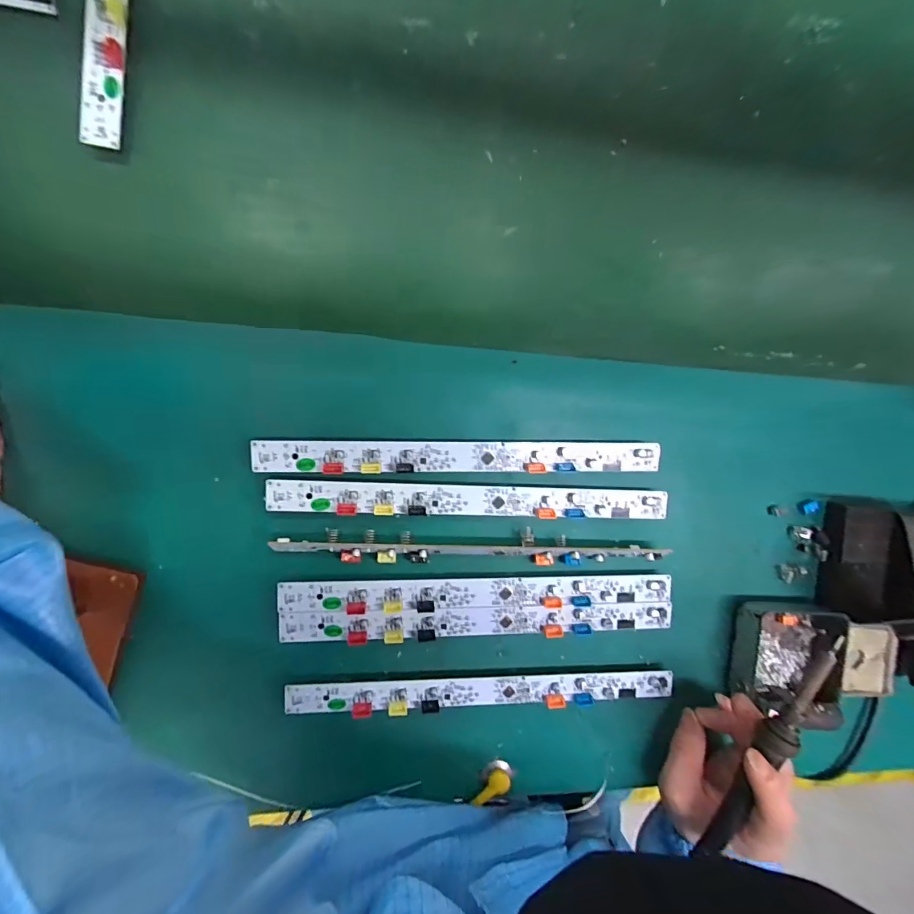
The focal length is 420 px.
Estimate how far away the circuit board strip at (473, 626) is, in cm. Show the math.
Endpoints: (278, 631), (671, 619)
Physical span ~ 28.7 cm
Apparent span = sqrt((671 - 278)**2 + (631 - 619)**2) = 393 px
Distance = focal length * physical span / apparent span = 420 * 28.7 / 393 = 30.7 cm
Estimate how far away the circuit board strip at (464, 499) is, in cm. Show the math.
Endpoints: (264, 496), (666, 508)
Physical span ~ 28.8 cm
Apparent span = sqrt((666 - 264)**2 + (508 - 496)**2) = 402 px
Distance = focal length * physical span / apparent span = 420 * 28.8 / 402 = 30.1 cm
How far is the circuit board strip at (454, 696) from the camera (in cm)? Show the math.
Endpoints: (283, 703), (672, 686)
Physical span ~ 29.1 cm
Apparent span = sqrt((672 - 283)**2 + (703 - 686)**2) = 389 px
Distance = focal length * physical span / apparent span = 420 * 29.1 / 389 = 31.4 cm
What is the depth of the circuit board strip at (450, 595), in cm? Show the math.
Endpoints: (277, 600), (671, 590)
Physical span ~ 28.9 cm
Apparent span = sqrt((671 - 277)**2 + (600 - 590)**2) = 394 px
Distance = focal length * physical span / apparent span = 420 * 28.9 / 394 = 30.8 cm
